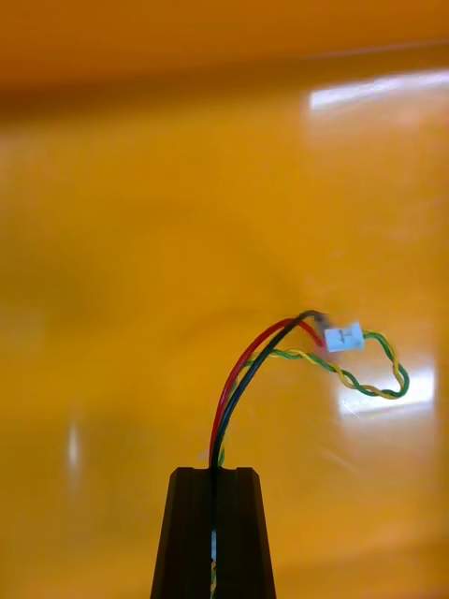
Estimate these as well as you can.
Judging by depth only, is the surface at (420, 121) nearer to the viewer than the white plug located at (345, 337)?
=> yep
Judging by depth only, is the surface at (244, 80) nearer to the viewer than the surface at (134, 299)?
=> yep
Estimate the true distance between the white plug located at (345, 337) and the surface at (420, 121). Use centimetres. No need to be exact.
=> 8
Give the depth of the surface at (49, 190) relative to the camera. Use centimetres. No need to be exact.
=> 12
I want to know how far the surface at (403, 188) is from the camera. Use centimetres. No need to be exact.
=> 13
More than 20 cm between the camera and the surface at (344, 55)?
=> nope
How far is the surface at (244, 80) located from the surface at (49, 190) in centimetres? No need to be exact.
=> 7
